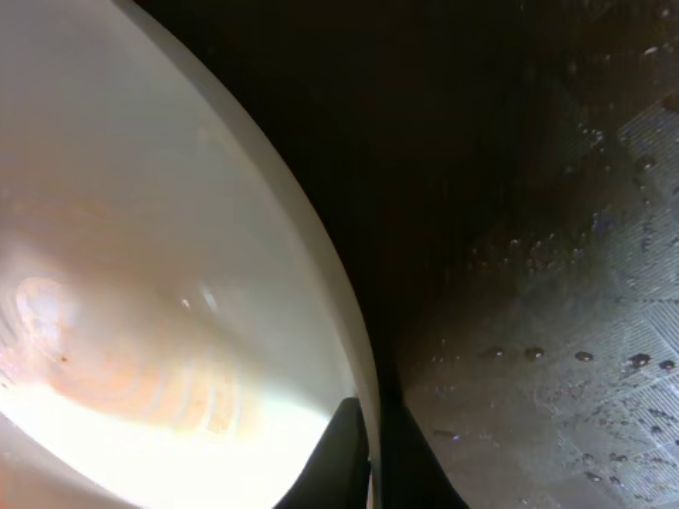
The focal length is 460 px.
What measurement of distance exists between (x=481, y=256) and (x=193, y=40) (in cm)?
6.0

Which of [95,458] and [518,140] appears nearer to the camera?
[518,140]

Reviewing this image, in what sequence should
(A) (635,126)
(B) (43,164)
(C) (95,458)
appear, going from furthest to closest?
1. (C) (95,458)
2. (B) (43,164)
3. (A) (635,126)

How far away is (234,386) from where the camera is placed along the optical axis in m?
0.11

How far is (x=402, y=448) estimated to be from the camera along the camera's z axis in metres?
0.07

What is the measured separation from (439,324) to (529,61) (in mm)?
46

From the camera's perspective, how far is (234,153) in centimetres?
8.4

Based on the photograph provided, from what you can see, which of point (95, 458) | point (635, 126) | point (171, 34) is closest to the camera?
point (635, 126)

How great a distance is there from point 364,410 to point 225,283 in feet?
0.13

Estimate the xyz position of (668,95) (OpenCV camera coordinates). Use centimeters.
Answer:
(4.2, -2.0, 5.5)

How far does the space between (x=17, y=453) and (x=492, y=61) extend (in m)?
0.20

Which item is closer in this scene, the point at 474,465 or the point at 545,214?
the point at 545,214

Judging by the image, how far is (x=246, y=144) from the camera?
0.269ft

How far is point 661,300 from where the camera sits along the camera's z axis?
0.07 meters

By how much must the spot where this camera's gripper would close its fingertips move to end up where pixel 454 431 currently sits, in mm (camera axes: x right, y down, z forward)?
(17, 2, -1)

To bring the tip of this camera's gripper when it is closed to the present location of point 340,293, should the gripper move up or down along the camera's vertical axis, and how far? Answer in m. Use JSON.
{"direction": "up", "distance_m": 0.027}

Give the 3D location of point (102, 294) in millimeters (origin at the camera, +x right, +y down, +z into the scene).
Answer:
(-57, 10, 116)

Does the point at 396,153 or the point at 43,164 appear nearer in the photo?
the point at 396,153

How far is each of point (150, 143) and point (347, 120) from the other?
41mm

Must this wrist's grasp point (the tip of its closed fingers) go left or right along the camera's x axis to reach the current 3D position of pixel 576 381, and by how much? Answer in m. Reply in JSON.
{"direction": "right", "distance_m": 0.035}

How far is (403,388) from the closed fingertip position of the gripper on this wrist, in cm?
0.9

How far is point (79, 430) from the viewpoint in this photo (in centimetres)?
14.9

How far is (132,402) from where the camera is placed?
0.13m

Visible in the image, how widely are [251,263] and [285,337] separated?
0.02 metres

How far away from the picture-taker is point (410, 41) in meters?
0.06

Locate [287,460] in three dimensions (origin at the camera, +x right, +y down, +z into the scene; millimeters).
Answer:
(-13, 52, 117)

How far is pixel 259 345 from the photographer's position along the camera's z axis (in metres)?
0.10
